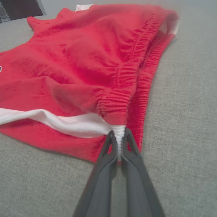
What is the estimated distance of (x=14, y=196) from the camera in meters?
0.125

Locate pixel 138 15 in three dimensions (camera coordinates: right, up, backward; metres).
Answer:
(0.040, 0.125, -0.195)

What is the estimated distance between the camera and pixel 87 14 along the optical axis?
0.242 meters

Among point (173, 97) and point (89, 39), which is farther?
point (89, 39)

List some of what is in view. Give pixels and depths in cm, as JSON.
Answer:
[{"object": "shorts", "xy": [81, 69], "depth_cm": 15.5}]

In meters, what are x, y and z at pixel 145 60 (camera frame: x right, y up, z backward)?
(0.039, 0.051, -0.156)

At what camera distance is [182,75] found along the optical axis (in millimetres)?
147

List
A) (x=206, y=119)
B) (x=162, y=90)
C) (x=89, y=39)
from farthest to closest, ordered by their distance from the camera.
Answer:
1. (x=89, y=39)
2. (x=162, y=90)
3. (x=206, y=119)

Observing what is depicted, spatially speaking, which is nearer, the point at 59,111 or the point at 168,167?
the point at 168,167

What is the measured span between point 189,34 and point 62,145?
0.699 feet

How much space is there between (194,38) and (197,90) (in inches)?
3.97

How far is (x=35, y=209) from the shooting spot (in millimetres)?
115

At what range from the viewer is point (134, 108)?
124mm

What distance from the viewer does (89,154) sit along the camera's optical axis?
11.5 cm

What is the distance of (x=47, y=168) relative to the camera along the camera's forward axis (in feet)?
0.423

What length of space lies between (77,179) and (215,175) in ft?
0.323

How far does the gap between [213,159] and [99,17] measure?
0.242m

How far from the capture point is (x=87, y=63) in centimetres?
15.2
